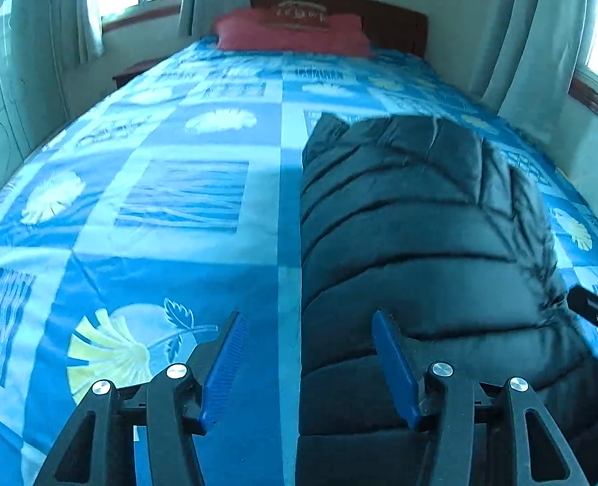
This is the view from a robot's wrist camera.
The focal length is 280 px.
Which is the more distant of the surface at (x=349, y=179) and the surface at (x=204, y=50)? The surface at (x=204, y=50) is farther.
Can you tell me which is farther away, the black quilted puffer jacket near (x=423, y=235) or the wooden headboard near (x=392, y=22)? The wooden headboard lies farther out.
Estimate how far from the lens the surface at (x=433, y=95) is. The camera is 78.0 centimeters from the surface at (x=433, y=95).
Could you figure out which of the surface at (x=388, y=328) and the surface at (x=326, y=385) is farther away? The surface at (x=326, y=385) lies farther out.
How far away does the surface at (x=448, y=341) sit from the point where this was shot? 10.6 centimeters, roughly.
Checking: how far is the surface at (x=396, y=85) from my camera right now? I'd estimate 78.1 centimeters.
